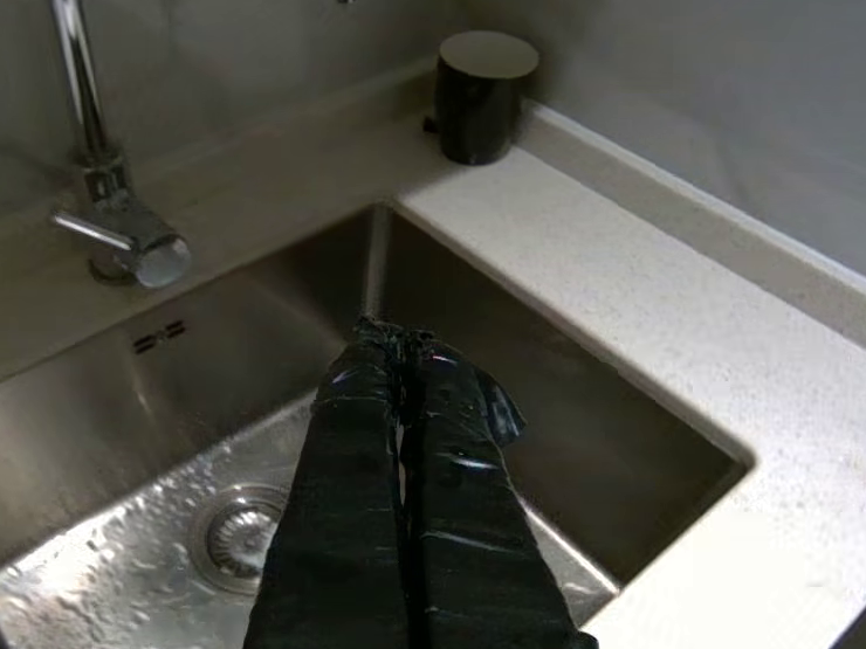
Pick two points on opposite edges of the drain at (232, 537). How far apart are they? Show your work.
Physical size ≈ 10.5 cm
Edge pixels: (217, 586), (249, 485)
Apparent size = √((249 − 217)² + (586 − 485)²) = 106 px
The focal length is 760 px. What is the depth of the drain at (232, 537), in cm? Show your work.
Distance = focal length × physical size ÷ apparent size = 760 × 10.5 ÷ 106 = 75.3 cm
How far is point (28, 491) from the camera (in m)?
0.640
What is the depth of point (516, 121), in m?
0.707
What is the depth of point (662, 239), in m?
0.666
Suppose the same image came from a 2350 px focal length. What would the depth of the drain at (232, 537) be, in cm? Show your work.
Distance = focal length × physical size ÷ apparent size = 2350 × 10.5 ÷ 106 = 232.8 cm
